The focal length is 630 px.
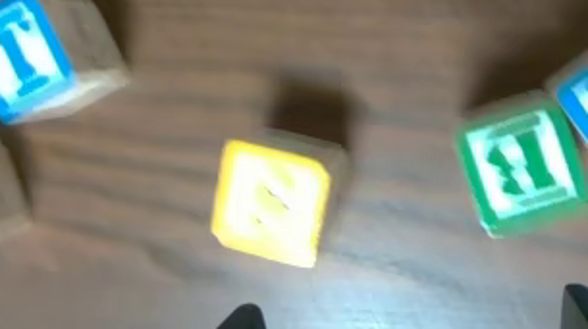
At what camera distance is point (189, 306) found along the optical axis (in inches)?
9.16

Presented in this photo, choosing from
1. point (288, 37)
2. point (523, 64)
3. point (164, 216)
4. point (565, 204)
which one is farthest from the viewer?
point (164, 216)

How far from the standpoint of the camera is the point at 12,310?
0.834 ft

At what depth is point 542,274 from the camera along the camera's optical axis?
0.194 metres

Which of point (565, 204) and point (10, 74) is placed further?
point (10, 74)

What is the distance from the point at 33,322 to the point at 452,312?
0.154 metres

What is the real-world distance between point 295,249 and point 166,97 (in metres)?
0.074

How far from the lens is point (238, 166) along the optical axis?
0.609 feet

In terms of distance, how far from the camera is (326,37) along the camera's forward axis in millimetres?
202

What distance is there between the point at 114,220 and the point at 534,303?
148 mm

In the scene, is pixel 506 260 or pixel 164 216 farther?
pixel 164 216

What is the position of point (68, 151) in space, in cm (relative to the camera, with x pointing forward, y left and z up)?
(23.6, 7.8, 0.5)

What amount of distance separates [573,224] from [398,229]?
5.6 cm

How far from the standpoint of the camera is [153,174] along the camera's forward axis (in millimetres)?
228

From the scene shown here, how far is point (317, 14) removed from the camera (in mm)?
202

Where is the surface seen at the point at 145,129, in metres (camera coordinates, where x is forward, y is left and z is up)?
(0.226, 0.050, 0.012)

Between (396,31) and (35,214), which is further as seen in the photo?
(35,214)

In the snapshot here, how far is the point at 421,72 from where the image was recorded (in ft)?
0.639

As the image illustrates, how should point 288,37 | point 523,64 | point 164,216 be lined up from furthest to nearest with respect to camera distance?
point 164,216 > point 288,37 > point 523,64

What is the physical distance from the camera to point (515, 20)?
0.183 metres

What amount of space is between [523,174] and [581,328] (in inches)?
3.46

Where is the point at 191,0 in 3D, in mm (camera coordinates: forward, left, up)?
(213, 33, 55)

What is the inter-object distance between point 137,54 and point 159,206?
53mm
